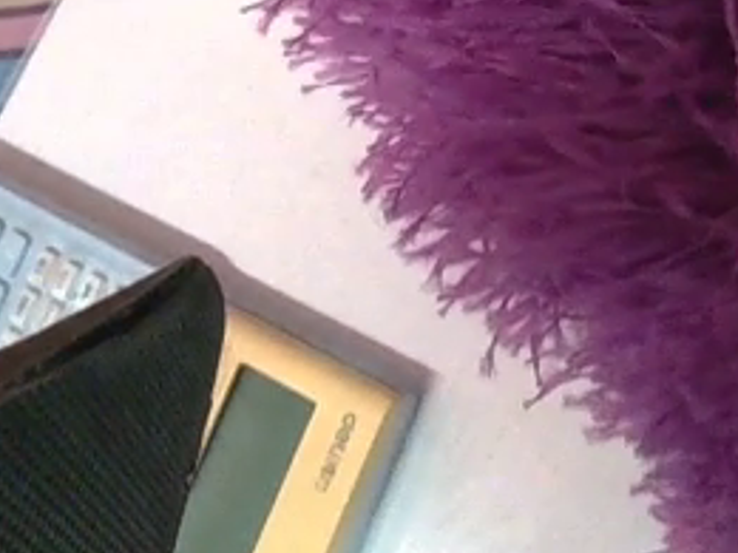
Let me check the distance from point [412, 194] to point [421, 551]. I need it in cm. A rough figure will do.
9cm
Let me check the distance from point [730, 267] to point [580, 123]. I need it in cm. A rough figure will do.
3cm
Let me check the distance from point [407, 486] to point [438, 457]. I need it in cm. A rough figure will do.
1cm
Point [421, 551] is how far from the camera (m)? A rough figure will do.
0.25m
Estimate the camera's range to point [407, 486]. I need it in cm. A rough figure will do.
25cm
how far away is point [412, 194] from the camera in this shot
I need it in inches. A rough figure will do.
7in
